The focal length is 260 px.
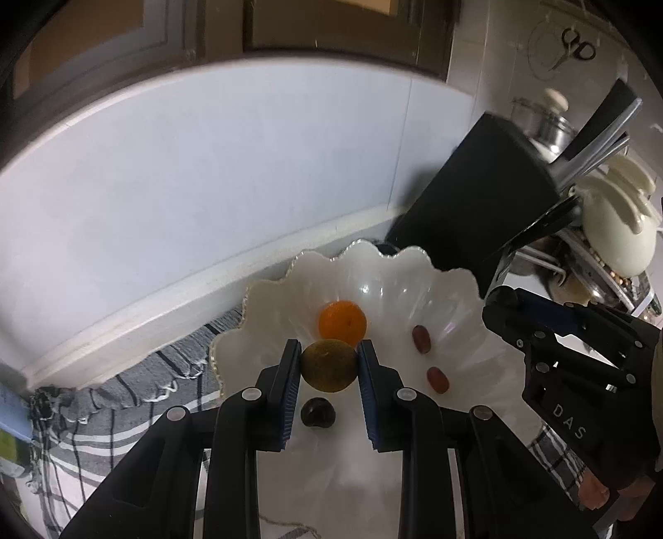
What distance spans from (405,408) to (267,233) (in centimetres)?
23.5

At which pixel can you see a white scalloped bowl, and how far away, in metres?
(452, 290), 0.253 metres

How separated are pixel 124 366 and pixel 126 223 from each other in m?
0.16

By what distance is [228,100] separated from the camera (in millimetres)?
147

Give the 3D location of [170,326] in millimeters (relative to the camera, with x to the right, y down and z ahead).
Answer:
(-169, 48, 231)

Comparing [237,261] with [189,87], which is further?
[237,261]

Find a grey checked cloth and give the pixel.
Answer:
(124, 415)

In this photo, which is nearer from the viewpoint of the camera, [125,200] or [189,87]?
[189,87]

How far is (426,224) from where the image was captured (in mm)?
286

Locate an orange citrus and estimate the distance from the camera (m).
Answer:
(343, 324), 0.230 m

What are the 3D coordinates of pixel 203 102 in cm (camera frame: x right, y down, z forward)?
(-9.2, -13.2, 13.6)

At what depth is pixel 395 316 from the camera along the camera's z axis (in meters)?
0.27

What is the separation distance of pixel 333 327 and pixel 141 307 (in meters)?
0.20

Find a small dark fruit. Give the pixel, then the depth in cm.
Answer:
(318, 413), 18.6 cm

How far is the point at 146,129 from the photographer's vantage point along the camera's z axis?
0.404 feet

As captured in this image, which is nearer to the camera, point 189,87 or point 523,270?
point 189,87

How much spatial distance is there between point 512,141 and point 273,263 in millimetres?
274

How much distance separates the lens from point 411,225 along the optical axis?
309mm

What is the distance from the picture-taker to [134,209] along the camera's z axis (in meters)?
0.15

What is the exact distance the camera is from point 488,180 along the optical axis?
194 mm

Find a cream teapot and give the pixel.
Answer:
(618, 232)

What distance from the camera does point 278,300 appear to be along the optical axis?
0.23 metres
